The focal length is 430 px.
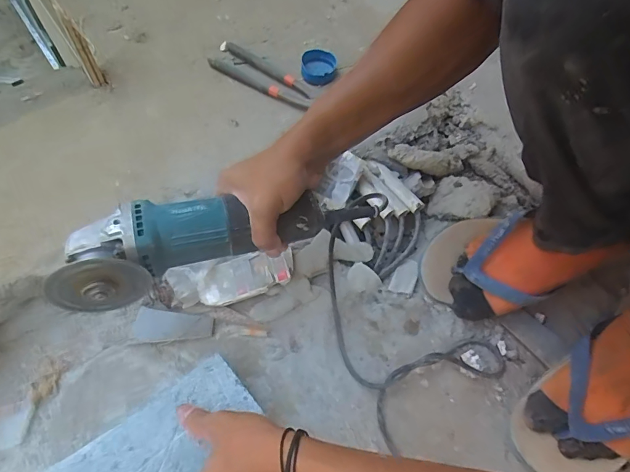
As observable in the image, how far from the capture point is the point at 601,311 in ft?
1.829

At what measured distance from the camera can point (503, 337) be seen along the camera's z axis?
0.557 metres

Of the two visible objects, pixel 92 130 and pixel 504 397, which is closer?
pixel 504 397

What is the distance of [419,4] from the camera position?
0.388m

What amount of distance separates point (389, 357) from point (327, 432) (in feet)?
0.386

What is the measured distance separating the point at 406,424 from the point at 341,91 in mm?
383

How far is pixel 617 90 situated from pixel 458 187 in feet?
1.278

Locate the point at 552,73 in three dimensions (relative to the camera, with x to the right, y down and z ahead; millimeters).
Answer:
(134, -92, 243)

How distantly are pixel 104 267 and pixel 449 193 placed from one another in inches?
18.15

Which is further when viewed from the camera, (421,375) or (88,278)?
(421,375)

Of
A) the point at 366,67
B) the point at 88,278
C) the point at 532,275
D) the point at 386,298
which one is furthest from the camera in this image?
the point at 386,298

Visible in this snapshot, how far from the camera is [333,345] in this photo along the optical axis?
54.3 centimetres

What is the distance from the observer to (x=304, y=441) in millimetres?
335

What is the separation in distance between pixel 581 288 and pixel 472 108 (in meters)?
0.303

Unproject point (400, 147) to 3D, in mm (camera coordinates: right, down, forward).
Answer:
(125, -129, 625)

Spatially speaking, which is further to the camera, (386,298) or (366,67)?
(386,298)

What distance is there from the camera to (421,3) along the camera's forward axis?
1.270 ft

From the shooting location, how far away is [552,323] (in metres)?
0.558

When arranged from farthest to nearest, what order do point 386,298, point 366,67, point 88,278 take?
1. point 386,298
2. point 366,67
3. point 88,278

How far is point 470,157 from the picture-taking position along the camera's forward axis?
658 mm

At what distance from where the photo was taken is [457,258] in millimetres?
578

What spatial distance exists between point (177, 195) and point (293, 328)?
0.754 feet

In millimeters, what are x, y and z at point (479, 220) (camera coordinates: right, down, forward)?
(225, -21, 586)
